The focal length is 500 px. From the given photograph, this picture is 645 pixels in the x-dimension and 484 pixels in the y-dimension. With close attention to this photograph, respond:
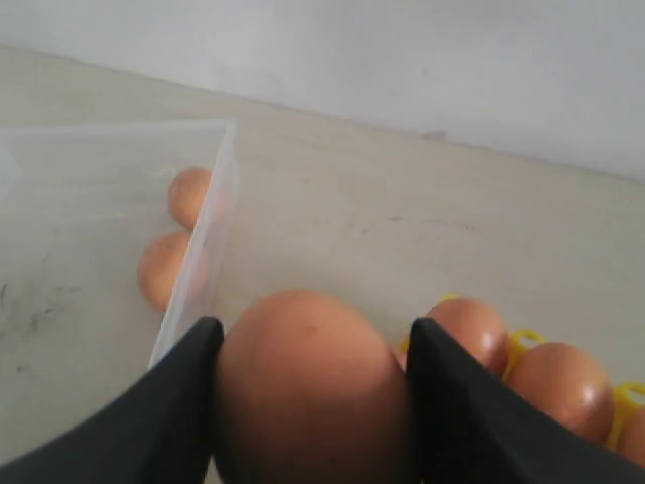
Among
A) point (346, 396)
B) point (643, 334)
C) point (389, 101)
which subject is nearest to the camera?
point (346, 396)

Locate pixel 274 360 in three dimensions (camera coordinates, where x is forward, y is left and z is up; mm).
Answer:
(92, 9, -26)

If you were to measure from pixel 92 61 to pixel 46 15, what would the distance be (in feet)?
0.26

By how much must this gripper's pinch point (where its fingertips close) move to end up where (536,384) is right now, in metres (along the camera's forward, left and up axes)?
(0.079, -0.086, -0.033)

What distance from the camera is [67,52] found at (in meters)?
0.70

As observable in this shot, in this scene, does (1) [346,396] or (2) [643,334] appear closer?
(1) [346,396]

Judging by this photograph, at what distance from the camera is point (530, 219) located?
0.38 m

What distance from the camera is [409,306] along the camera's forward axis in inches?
12.73

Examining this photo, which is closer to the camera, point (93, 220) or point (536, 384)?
point (536, 384)

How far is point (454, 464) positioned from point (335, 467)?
0.072 feet

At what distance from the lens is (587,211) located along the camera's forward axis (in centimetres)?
37.7

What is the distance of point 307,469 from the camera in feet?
0.27

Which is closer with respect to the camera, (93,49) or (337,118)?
(337,118)

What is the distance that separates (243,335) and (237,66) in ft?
1.59

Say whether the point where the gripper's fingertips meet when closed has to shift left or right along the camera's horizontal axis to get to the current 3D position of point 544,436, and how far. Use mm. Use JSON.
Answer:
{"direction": "right", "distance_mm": 33}

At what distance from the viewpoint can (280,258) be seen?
368mm

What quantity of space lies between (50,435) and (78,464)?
257mm

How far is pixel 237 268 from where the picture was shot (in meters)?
0.36

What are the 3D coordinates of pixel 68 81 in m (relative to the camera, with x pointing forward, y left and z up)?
(0.666, 0.336, 0.185)

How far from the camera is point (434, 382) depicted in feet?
0.33

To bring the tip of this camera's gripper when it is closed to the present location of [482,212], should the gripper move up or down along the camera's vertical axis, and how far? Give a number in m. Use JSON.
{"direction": "up", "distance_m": 0.038}

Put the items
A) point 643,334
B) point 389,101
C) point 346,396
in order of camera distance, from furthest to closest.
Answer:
point 389,101
point 643,334
point 346,396

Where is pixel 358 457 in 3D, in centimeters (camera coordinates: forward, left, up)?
(8.5, -0.6, -4.0)

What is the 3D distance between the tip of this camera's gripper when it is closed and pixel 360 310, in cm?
20.7

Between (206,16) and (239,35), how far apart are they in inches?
1.67

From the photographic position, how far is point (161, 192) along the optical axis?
0.44m

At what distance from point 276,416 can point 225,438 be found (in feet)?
0.04
